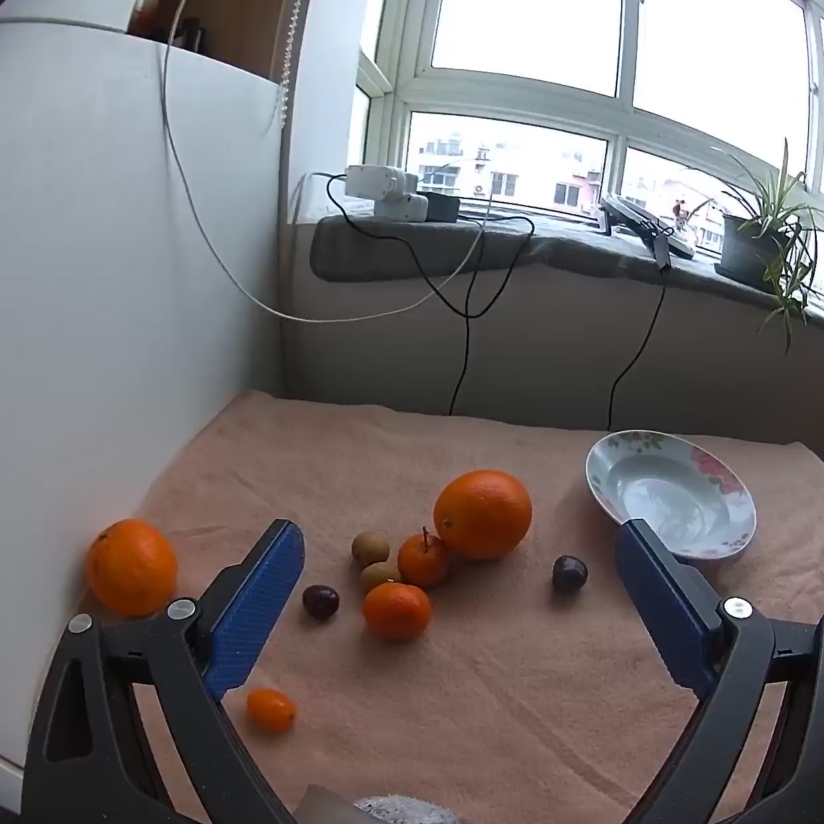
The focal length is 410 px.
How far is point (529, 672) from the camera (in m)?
0.209
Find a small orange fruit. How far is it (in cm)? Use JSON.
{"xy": [399, 610], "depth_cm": 21.3}
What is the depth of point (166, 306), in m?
0.282
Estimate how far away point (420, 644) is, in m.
0.222
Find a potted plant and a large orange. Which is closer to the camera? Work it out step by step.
Potted plant: at (771, 245), depth: about 46.4 cm
Large orange: at (483, 514), depth: about 26.2 cm
Compare the depths: 26.2 < 46.4
Answer: large orange
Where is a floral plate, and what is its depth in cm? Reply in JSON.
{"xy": [657, 478], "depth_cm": 37.9}
